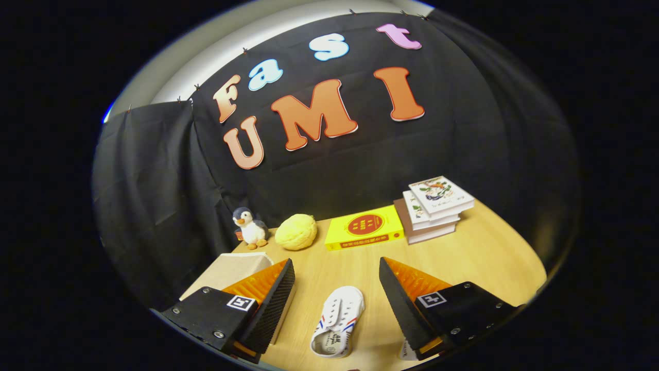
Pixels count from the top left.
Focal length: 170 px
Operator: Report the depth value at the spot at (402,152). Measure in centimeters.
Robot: 71.5 centimeters
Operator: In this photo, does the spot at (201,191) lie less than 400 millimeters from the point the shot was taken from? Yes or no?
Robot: No
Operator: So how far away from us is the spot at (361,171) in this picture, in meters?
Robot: 0.798 meters
